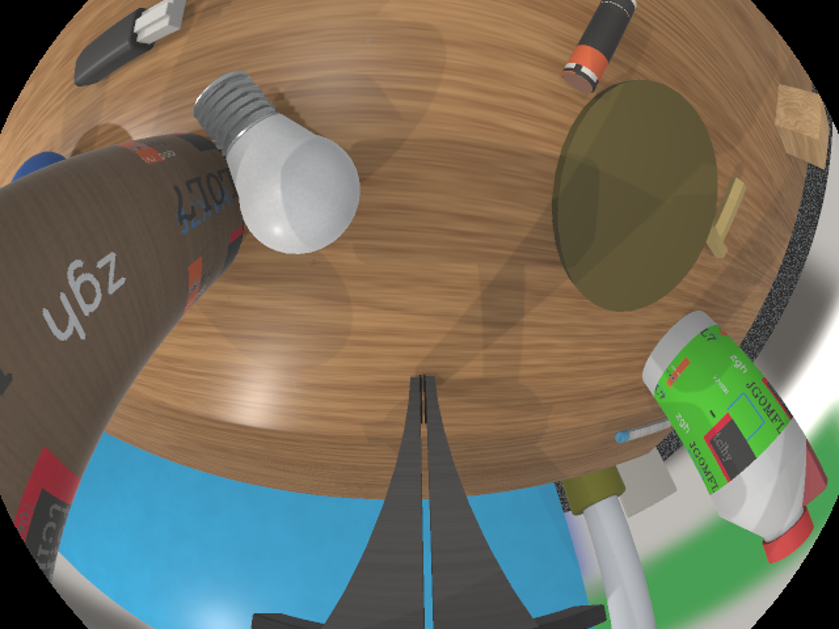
* **the bulb at pixel (278, 168) lateral position vs fingertips:** left 1 inch
* **end effector lateral offset to the battery at pixel (591, 54):** right 2 inches
* **measured fingertip distance to the hex key at pixel (722, 219):** 7 inches
* **the coaster at pixel (633, 194) sideways correction:** right 3 inches
* **point (615, 410) side-to-side offset relative to the gripper:** right 5 inches
* **the pencil at pixel (641, 430) lateral position vs fingertips:** right 7 inches
* **point (563, 444) left/right of gripper:** right
* **point (732, 328) from gripper fingertips:** 10 inches
